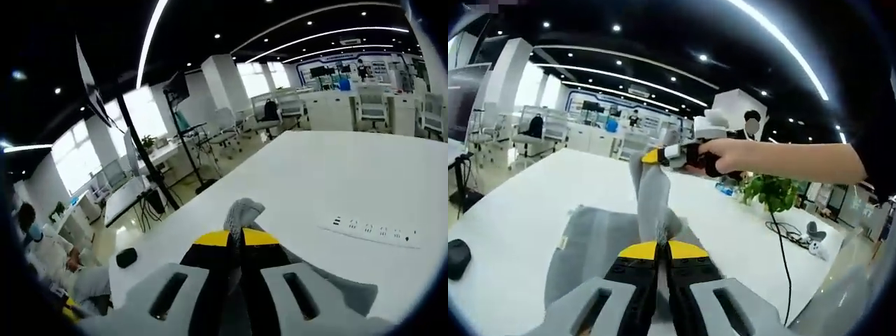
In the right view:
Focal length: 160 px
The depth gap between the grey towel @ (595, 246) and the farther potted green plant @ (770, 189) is 47 cm.
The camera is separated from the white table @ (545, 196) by 38 cm.
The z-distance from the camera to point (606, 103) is 522 cm.
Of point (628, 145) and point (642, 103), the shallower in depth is point (628, 145).
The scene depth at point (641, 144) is 283 cm.
